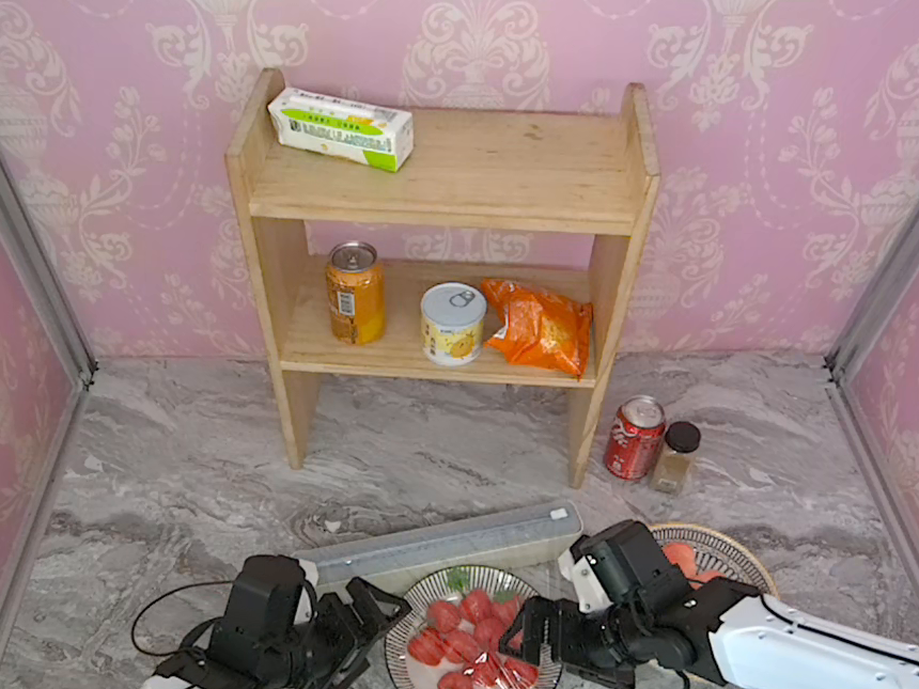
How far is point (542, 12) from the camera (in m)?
0.86
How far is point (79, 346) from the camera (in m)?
1.22
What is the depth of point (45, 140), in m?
0.98
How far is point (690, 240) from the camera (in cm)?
109.9
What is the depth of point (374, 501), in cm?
106.7
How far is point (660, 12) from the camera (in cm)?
85.8
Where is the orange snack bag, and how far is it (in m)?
(540, 327), 0.903 m
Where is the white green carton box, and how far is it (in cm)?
(380, 134), 77.6 cm
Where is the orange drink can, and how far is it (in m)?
(355, 271), 0.874 m
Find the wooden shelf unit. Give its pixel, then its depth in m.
(596, 178), 0.802 m
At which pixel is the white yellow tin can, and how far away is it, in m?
(452, 314), 0.904 m
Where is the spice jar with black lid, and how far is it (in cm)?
(683, 437), 101.1 cm
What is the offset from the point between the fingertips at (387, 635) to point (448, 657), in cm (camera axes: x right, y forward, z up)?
6.8, 3.3, -3.4
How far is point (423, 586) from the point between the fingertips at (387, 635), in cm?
9.7
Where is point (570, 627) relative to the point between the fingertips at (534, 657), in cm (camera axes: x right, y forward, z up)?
2.2, -8.9, 5.4
